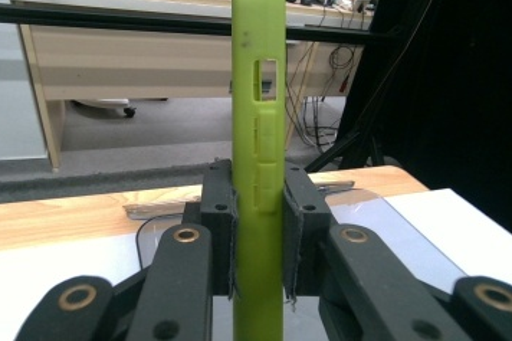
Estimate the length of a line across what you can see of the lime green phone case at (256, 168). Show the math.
Physical size ≈ 1.5 cm
Opposite edges: (232, 168), (284, 168)
Apparent size = 284 - 232 = 52 px
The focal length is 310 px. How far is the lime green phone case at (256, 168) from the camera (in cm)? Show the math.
Depth = focal length · physical size / apparent size = 310 · 1.5 / 52 = 8.9 cm
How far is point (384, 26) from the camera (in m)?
1.160
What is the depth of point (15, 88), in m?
1.147
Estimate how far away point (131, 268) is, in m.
0.310
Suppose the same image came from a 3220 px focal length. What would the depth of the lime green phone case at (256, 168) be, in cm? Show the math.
Depth = focal length · physical size / apparent size = 3220 · 1.5 / 52 = 92.9 cm
